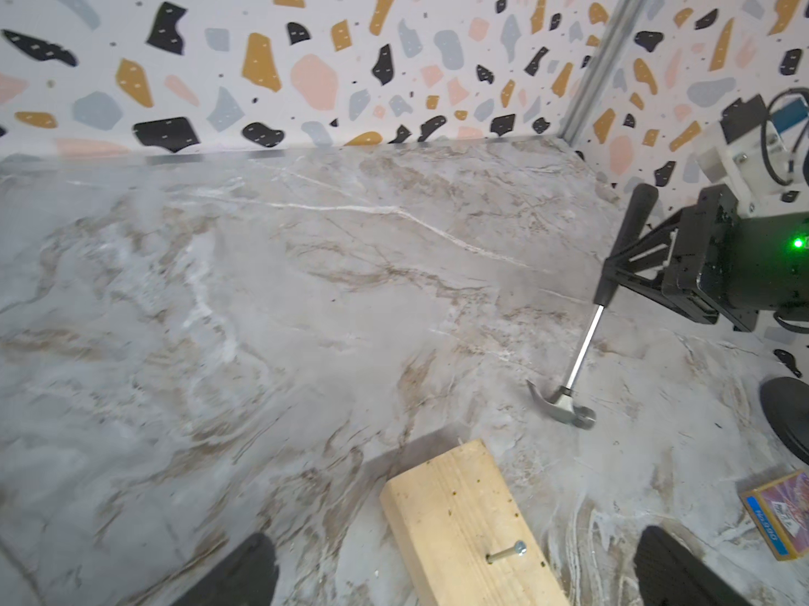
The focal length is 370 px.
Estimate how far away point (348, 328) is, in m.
0.35
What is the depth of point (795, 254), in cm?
21.2
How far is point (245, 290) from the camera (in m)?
0.34
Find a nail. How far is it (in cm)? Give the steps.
Pixel: (517, 549)
Edges: (488, 562), (525, 545)
Size in pixels = √((525 − 488)² + (562 − 545)²) = 41 px
True size ≈ 2.7 cm
Distance = focal length × true size / size in pixels = 370 × 2.7 / 41 = 24.4 cm
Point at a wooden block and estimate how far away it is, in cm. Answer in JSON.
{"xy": [451, 510], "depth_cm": 25.1}
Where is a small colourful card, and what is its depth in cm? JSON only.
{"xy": [796, 517], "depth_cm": 35.8}
